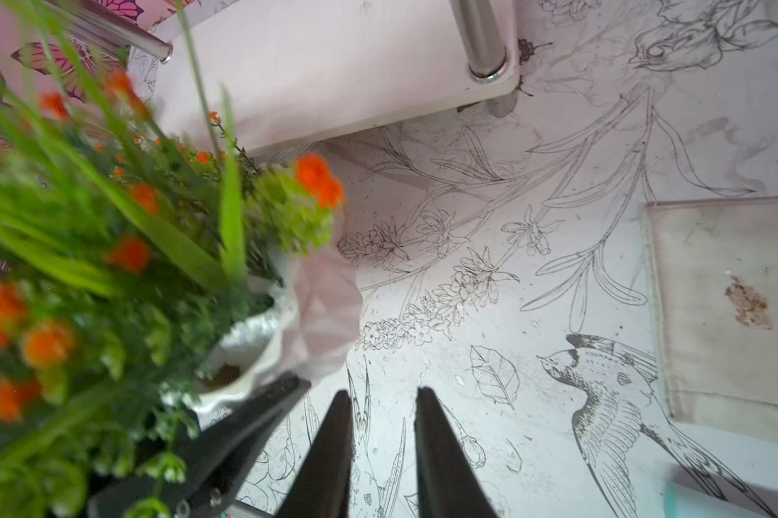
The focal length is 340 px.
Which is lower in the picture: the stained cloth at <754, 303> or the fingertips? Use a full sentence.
The fingertips are lower in the picture.
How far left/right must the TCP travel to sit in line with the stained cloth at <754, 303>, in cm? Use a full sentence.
To line the gripper up with the stained cloth at <754, 303>, it needs to move 22.4 centimetres to the right.
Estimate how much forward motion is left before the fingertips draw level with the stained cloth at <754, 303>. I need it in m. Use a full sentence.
The along-axis distance from the fingertips to the stained cloth at <754, 303> works out to 0.100 metres.
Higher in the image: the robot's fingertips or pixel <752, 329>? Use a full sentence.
Pixel <752, 329> is higher in the image.
